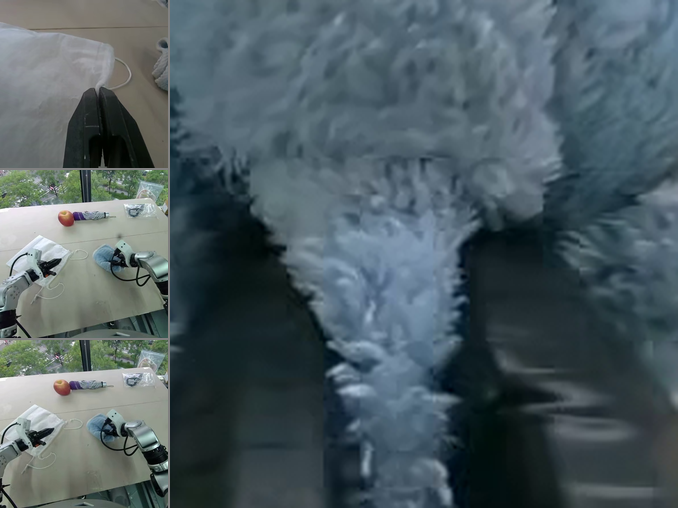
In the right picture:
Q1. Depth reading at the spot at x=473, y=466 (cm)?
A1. 7

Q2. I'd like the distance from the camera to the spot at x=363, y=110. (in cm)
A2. 7

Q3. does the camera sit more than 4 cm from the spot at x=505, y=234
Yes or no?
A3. yes

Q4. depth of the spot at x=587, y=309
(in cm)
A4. 7

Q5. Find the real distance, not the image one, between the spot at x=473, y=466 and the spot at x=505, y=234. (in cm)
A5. 2

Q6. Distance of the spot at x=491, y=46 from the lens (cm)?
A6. 7

